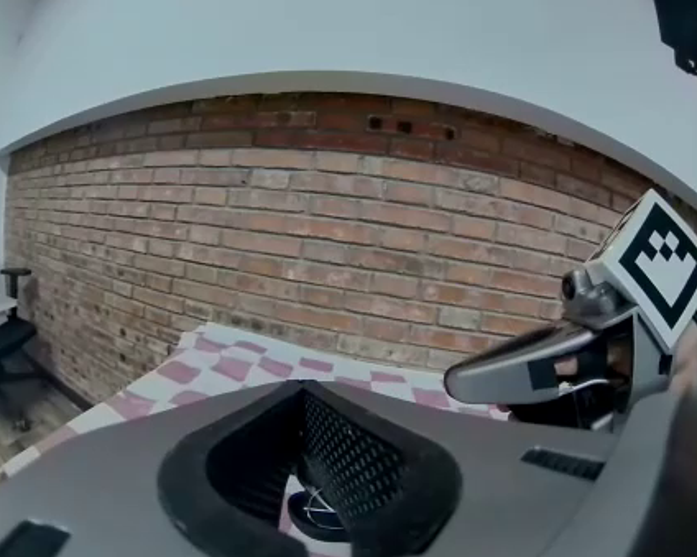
The distance from the camera to the spot at pixel <492, 252> is 63 cm.
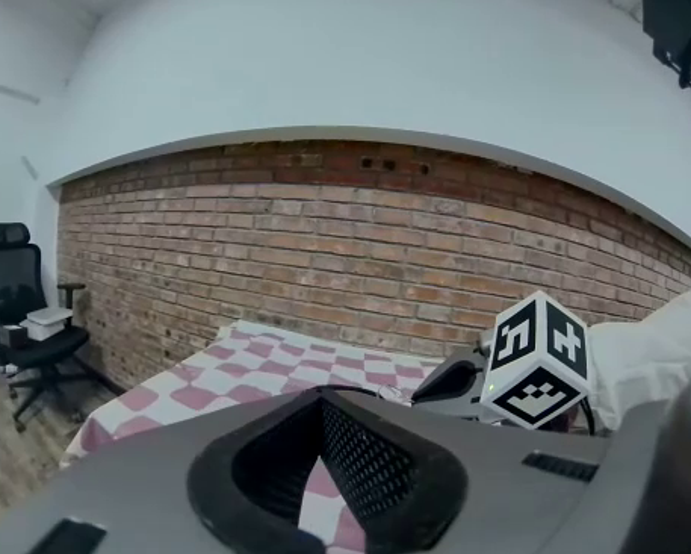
The distance from the camera to the spot at pixel <339, 152> is 74 cm.
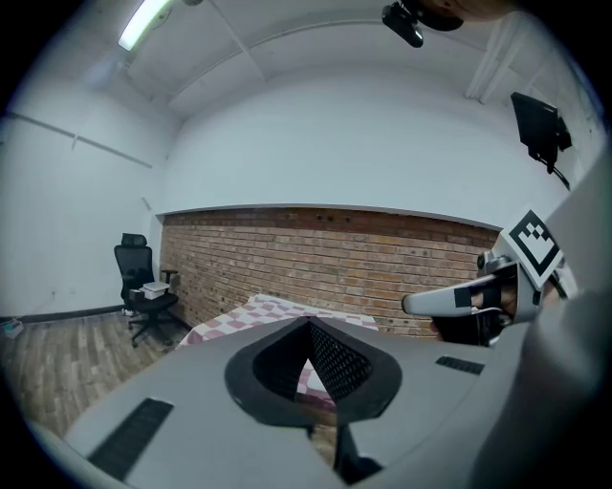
The distance from the camera to the spot at pixel <420, 299> is 12 cm.
